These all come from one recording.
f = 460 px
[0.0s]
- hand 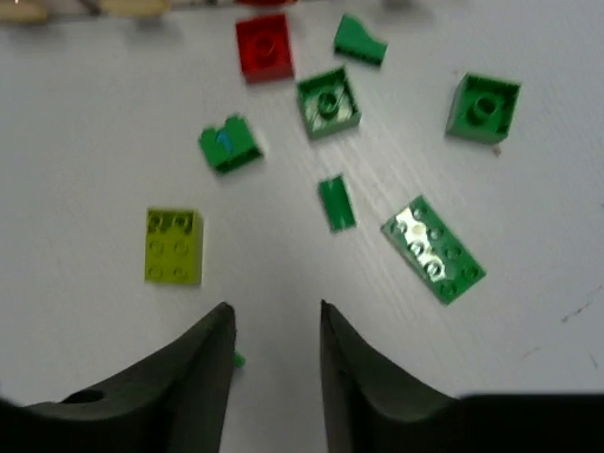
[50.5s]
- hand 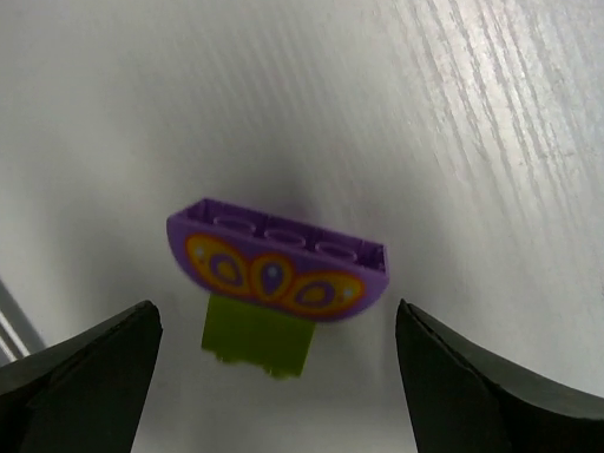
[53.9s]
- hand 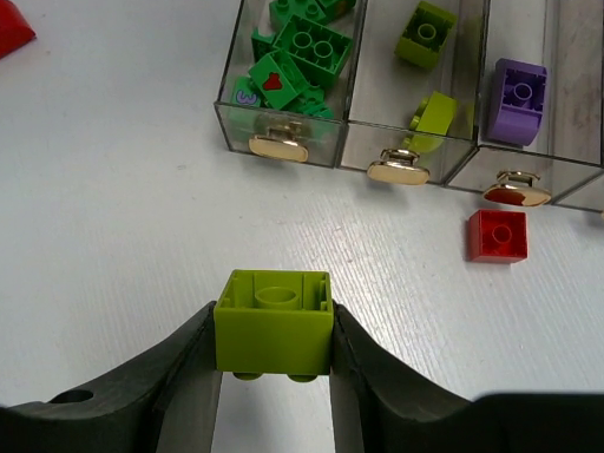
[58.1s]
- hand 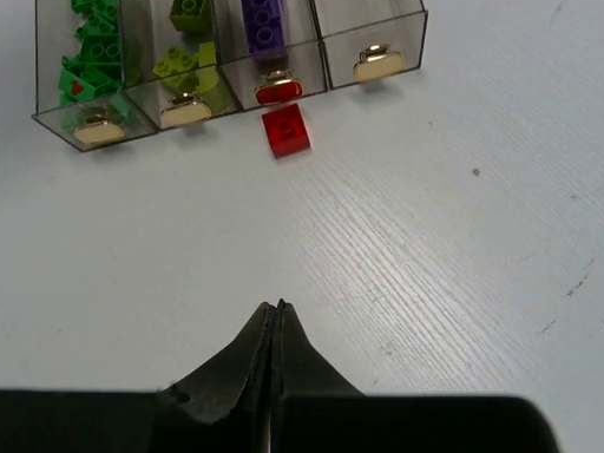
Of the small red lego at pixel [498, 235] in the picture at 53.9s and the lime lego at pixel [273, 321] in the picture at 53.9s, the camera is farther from the small red lego.
